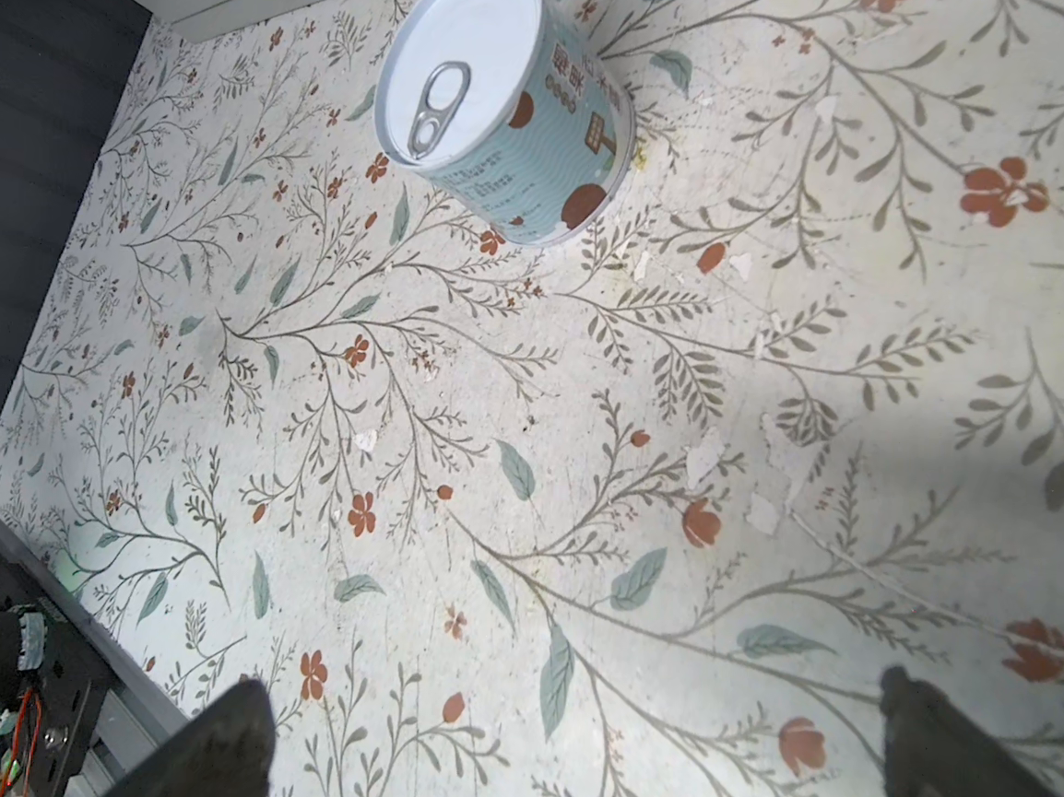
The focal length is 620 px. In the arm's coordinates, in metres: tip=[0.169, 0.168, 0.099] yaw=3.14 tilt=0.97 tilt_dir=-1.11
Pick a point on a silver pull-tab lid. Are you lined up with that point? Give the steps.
Silver pull-tab lid: pixel (432, 121)
Spot straight below the gripper: (758, 670)
Offset right in the image ≈ -0.073 m
Offset up in the image ≈ 0.158 m
Image right, in the arm's axes = (cos(yaw), sin(yaw)) = (cos(3.14), sin(3.14)) = (-1.000, 0.002)
Image up, in the arm's axes = (-sin(yaw), cos(yaw)) = (-0.002, -1.000)
Move = offset right · image right + offset up · image up = -0.073 · (-1.000, 0.002) + 0.158 · (-0.002, -1.000) = (0.073, -0.158) m
Target = tip + move = (0.169, 0.168) + (0.073, -0.158) = (0.242, 0.010) m
Length of the move = √(0.073² + (-0.158)²) = 0.174 m
Lined up (within 0.02 m)? 0.174 ≥ 0.02, so no
